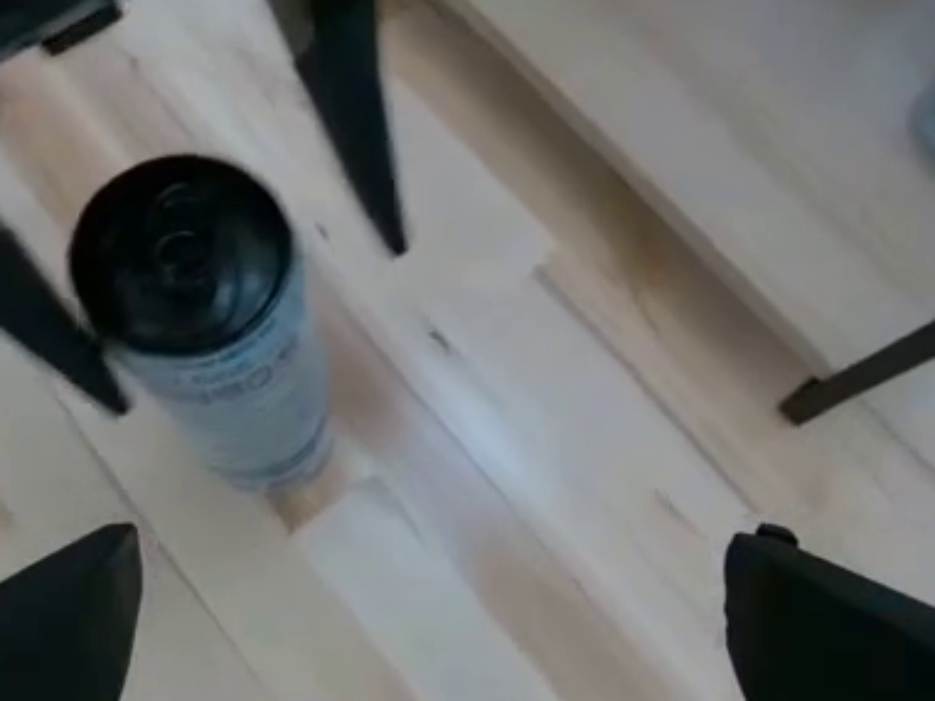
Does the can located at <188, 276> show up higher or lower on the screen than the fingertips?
higher
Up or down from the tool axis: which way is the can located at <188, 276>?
up
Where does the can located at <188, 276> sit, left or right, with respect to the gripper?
left
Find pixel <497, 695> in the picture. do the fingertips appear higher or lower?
higher
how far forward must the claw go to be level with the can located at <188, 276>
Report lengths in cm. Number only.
9.5
